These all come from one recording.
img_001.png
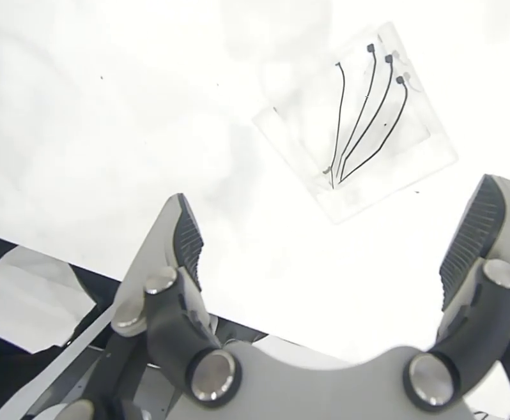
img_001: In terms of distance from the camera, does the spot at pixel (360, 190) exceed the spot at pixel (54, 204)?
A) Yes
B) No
B
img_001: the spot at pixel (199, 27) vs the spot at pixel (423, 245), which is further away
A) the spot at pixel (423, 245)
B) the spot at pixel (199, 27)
A
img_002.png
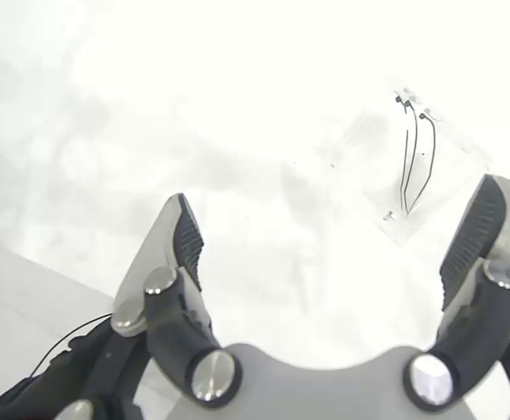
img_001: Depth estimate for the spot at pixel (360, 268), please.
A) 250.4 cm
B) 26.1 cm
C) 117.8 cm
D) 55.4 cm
B
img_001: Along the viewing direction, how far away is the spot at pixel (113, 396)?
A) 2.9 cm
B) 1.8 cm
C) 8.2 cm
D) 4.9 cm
C
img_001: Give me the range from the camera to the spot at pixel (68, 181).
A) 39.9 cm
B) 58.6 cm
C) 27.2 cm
C
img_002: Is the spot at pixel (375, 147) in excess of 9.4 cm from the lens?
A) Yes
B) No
A
